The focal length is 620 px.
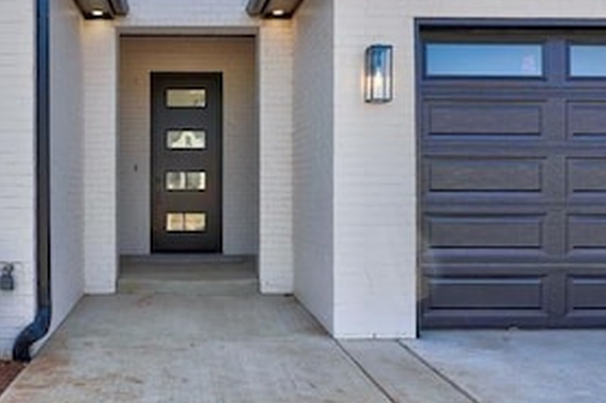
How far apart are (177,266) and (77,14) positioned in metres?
3.56

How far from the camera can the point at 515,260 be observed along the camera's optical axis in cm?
580

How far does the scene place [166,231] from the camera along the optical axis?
8.87m

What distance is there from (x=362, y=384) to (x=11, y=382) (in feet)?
7.59

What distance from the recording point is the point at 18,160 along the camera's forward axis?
4.33 metres

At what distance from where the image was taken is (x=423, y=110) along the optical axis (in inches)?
220

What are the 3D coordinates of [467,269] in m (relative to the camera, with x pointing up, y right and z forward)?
(-0.58, 1.37, 5.74)

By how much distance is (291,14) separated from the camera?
7.06m

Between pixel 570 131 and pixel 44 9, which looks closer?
pixel 44 9

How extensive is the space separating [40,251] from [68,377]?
3.58ft

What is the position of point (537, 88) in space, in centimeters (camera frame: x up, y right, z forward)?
(99, 196, 579)

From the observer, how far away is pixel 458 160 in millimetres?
5672

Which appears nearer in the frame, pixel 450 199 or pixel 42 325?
pixel 42 325

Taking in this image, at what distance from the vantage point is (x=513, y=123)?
5.75 m

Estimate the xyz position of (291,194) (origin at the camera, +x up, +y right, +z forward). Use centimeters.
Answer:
(8, -19, 729)

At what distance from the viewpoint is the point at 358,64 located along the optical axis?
5.30 meters

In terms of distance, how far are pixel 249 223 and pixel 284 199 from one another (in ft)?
5.96

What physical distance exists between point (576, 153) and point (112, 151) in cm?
470

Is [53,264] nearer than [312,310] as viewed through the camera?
Yes

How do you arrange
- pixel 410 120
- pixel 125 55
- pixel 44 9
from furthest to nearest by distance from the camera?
pixel 125 55
pixel 410 120
pixel 44 9

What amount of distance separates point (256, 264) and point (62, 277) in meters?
3.38

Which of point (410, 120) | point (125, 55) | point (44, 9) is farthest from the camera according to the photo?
point (125, 55)

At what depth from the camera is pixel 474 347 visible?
525 centimetres
